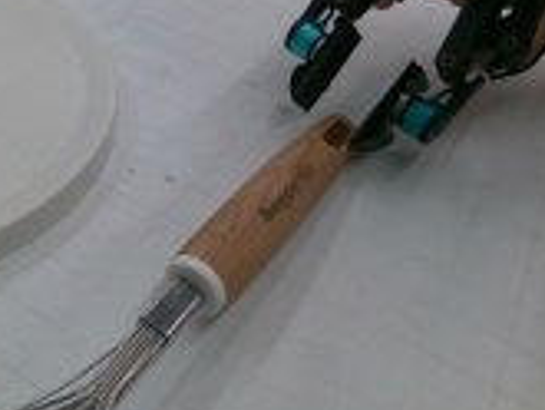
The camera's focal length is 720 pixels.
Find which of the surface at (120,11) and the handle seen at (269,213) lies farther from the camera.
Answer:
The surface at (120,11)
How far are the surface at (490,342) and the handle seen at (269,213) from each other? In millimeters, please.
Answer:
Approx. 82mm
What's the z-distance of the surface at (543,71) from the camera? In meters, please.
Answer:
Approx. 0.402m
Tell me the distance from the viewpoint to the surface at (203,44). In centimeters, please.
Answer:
Approx. 34.8cm
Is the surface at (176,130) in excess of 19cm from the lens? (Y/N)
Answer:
Y
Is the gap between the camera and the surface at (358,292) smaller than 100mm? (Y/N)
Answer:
N
